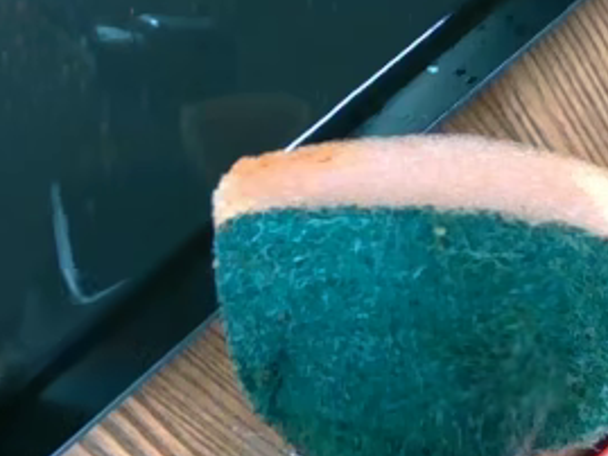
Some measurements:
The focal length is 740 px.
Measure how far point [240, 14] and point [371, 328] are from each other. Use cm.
12.1 centimeters
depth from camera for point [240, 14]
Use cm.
17.5 centimeters
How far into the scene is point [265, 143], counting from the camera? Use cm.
18.0 centimeters
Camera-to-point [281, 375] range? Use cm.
7.4 centimeters
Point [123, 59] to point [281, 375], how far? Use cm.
11.8 centimeters
